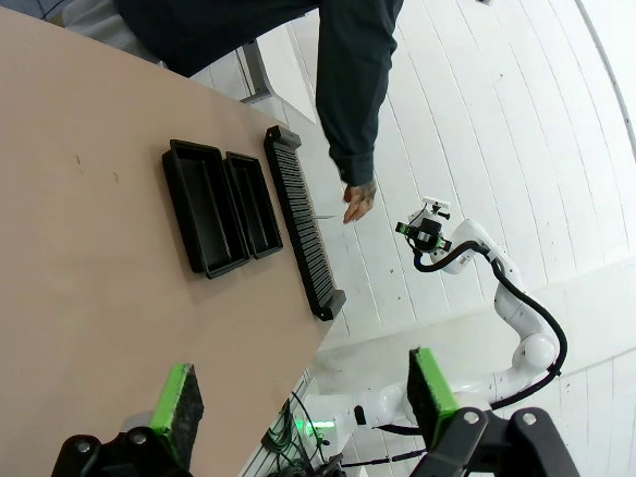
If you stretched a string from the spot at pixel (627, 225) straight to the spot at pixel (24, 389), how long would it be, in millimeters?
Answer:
about 2417mm
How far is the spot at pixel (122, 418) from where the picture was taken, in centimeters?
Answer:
about 31.1cm
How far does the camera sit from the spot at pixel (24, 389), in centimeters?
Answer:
about 22.3cm
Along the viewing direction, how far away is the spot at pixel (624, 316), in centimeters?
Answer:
about 165.7cm
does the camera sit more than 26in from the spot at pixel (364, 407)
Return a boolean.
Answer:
true
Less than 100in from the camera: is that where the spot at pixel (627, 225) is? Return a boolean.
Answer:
true
